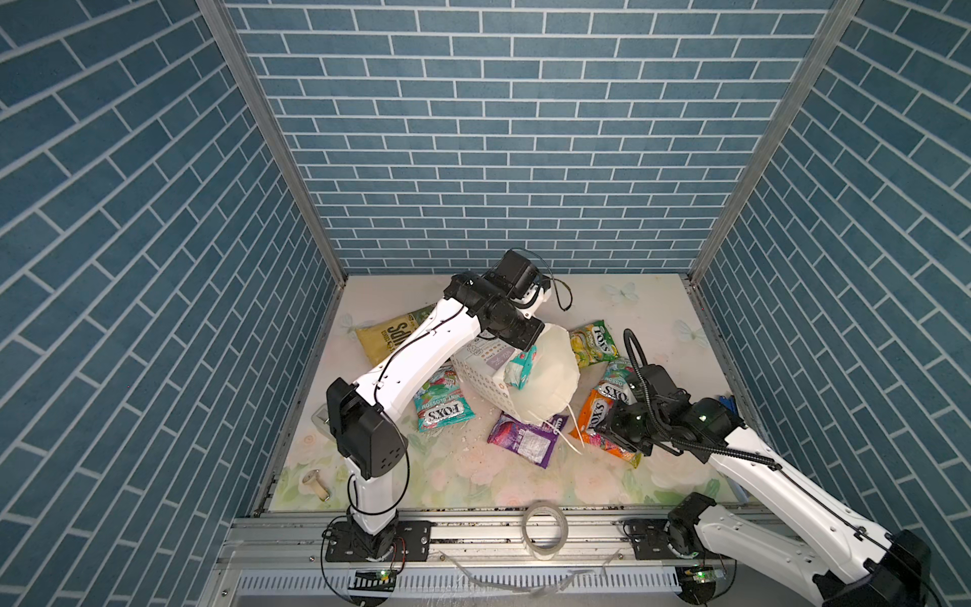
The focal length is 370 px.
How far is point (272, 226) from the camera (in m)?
0.913
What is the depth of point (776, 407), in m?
0.913
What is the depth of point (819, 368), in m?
0.784
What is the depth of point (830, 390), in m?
0.758
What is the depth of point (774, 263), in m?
0.920
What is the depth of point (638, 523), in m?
0.768
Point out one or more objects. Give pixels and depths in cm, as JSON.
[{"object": "small beige spool", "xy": [312, 478], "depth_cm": 81.2}, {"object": "clear tape roll", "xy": [543, 551], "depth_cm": 70.5}]
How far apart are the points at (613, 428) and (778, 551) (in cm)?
27.2
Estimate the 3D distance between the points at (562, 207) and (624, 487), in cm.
73.6
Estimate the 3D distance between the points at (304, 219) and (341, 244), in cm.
13.8
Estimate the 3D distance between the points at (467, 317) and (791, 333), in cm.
79.4
